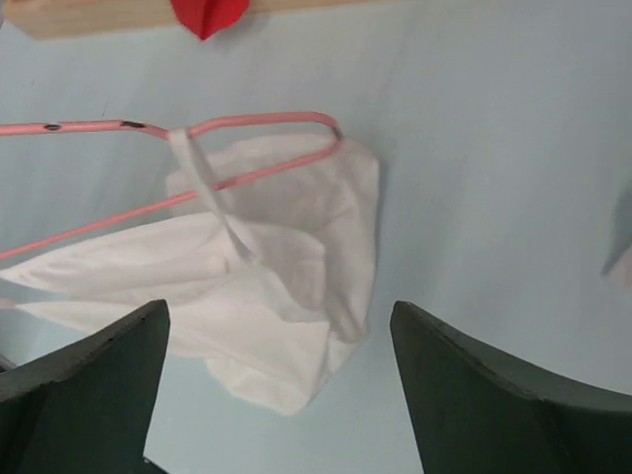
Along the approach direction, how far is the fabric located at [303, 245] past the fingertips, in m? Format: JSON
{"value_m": 0.148}
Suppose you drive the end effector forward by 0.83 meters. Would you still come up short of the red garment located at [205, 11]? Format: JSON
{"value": false}
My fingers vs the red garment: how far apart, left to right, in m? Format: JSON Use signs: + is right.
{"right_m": -0.070}
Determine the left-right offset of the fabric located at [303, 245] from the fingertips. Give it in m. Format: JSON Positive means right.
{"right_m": 0.018}
